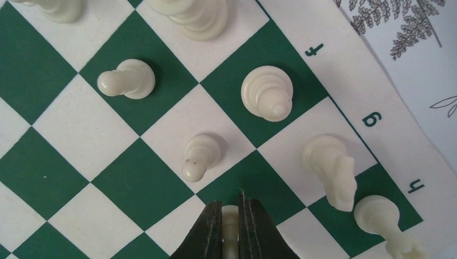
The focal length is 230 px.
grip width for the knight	1.5 cm
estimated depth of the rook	9.3 cm
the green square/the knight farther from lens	the green square
